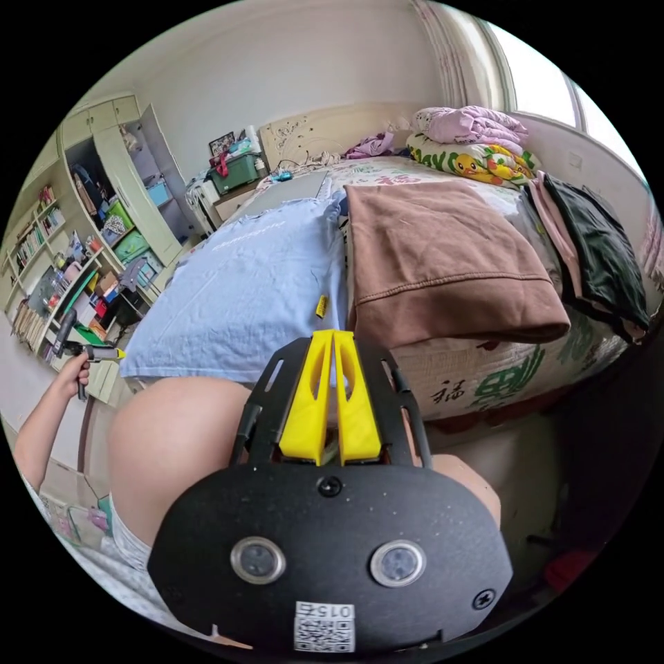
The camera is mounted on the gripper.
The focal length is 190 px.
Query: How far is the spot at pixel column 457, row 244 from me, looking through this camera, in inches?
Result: Approx. 12.6in
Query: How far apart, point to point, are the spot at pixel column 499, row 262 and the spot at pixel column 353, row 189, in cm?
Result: Approx. 53.7cm
